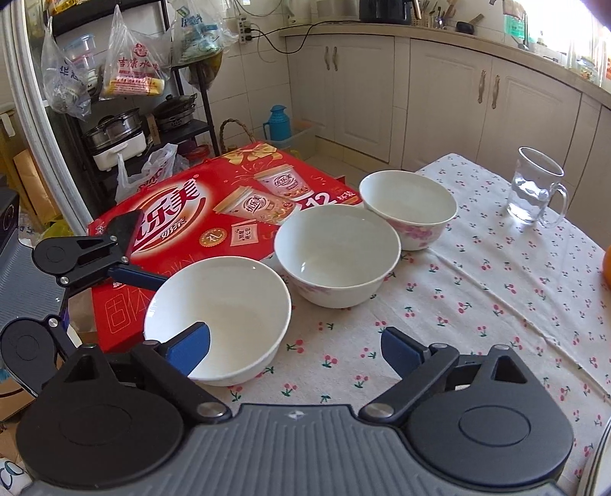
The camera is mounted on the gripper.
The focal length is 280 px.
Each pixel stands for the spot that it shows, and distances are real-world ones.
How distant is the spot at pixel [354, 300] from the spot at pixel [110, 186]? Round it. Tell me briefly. Roughly 117 centimeters in a straight line.
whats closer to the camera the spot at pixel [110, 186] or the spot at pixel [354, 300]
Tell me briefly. The nearer one is the spot at pixel [354, 300].
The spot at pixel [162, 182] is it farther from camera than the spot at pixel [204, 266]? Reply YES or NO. YES.
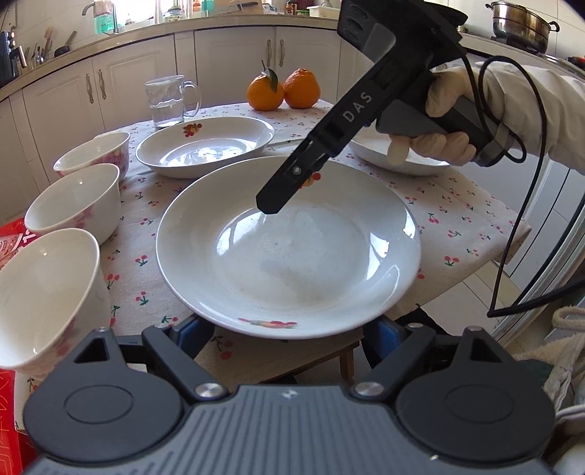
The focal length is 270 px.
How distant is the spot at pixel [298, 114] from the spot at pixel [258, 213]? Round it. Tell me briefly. Roughly 38 centimeters in a straight line.
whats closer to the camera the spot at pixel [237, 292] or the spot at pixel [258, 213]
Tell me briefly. The nearer one is the spot at pixel [237, 292].
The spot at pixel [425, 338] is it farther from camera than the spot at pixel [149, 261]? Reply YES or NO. NO.
